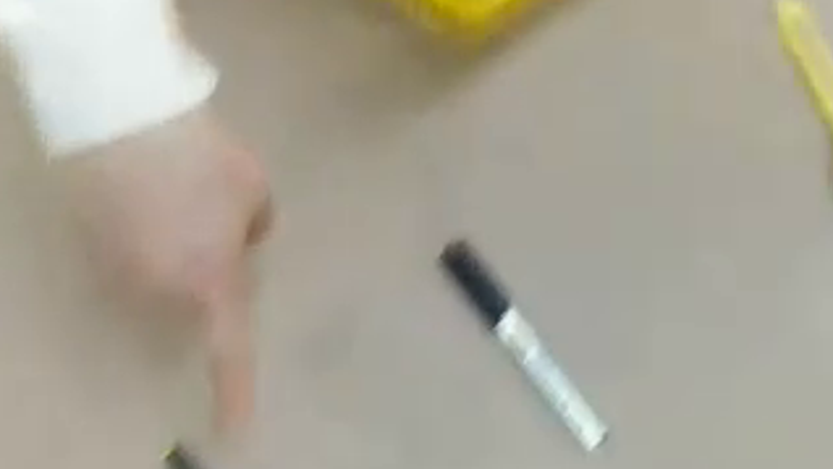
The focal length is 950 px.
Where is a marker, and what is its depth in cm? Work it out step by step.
Pixel: (467, 268)
Edges: (448, 245), (598, 443)
Apparent size = √((598 − 448)² + (443 − 245)²) = 248 px
Actual size ≈ 13.5 cm
Depth = focal length × actual size ÷ apparent size = 950 × 13.5 ÷ 248 = 51.7 cm
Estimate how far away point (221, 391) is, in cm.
46.1
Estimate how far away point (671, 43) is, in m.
0.564
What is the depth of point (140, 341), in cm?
49.7
